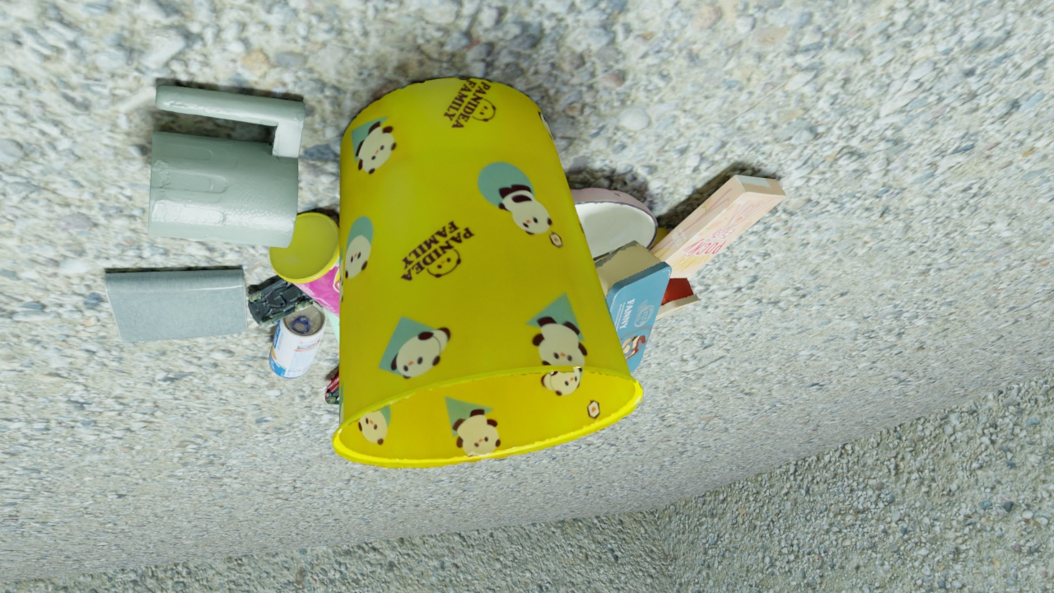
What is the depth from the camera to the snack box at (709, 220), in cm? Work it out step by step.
Opposite edges: (671, 275), (779, 183)
Actual size parallel to the image plane ≈ 15.7 cm
Apparent size = √((779 − 671)² + (275 − 183)²) = 142 px
Focal length ≈ 760 px
Distance from the camera = focal length × actual size ÷ apparent size = 760 × 15.7 ÷ 142 = 84.0 cm
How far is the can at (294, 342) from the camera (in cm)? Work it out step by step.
Opposite edges: (315, 305), (285, 378)
Actual size parallel to the image plane ≈ 9.6 cm
Apparent size = √((315 − 285)² + (378 − 305)²) = 79 px
Distance from the camera = focal length × actual size ÷ apparent size = 760 × 9.6 ÷ 79 = 92.4 cm
